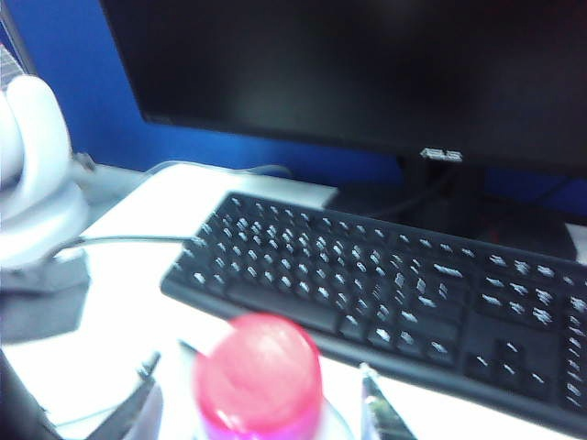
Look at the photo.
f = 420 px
Up or down, and how much, to bring the fingers in line with the dark monitor in the wrist camera picture?
1.0 cm up
What left-right shift would put the TCP in line with the dark monitor?
Options: 12.3 cm to the left | 12.3 cm to the right
12.3 cm to the right
Estimate how much forward motion is left before the fingertips draw level with the dark monitor.
Options: 24.2 cm | 13.0 cm | 45.3 cm
24.2 cm
How far must the jaws travel forward to reach the level of the black keyboard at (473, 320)?
Options: 19.2 cm | 13.3 cm
19.2 cm
Horizontal alignment with the black keyboard requires moving which way, left or right?
Options: left | right
right
